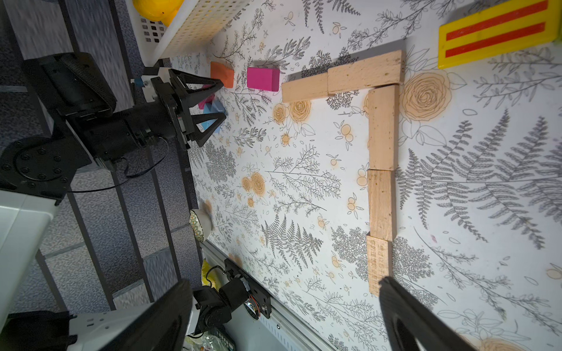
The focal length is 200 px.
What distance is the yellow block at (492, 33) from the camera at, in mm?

134mm

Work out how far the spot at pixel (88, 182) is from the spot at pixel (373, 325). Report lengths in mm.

708mm

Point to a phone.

No phone in this image

